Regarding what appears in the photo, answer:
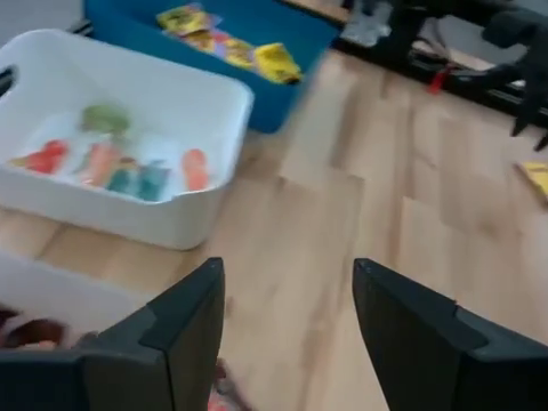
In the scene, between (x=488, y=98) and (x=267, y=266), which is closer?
(x=267, y=266)

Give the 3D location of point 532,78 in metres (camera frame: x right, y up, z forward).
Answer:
(0.250, 0.123, 0.368)

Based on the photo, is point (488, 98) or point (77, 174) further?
point (488, 98)

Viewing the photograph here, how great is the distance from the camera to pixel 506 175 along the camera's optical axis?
483 millimetres

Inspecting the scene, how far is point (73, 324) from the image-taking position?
0.719 feet

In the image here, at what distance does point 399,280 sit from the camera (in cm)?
8.9

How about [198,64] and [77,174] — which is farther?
[198,64]

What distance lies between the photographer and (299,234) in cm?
33.6

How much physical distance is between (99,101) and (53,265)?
0.164m

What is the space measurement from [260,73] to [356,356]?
34.6cm

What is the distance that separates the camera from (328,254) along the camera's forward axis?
0.329 meters

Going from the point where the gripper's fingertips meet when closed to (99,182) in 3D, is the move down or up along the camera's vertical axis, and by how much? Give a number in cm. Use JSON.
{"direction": "up", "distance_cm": 3.9}

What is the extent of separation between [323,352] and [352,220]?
136 millimetres

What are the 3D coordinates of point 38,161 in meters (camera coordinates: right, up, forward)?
(-0.195, 0.036, 0.295)

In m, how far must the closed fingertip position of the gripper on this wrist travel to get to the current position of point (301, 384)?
0.176

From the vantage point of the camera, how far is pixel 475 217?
41.4 centimetres

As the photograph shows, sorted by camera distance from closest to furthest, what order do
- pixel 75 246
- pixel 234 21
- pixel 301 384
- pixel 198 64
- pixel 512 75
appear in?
1. pixel 301 384
2. pixel 75 246
3. pixel 198 64
4. pixel 234 21
5. pixel 512 75

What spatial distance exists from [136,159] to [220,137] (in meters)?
0.079

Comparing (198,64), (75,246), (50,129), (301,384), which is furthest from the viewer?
(198,64)

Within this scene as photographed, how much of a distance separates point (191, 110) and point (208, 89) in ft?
0.089

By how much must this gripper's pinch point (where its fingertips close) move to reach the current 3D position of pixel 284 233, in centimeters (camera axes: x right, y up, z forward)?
(0.4, -0.5, 22.3)

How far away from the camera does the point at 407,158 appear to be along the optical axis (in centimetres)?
45.4

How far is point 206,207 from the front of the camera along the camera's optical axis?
0.253 meters

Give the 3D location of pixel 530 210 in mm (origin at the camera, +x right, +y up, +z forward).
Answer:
(302, -6, 447)

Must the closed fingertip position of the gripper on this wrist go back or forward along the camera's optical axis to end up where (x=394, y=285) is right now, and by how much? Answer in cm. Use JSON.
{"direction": "back", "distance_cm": 2.4}

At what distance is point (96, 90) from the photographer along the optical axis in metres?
0.335

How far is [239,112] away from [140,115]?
102 mm
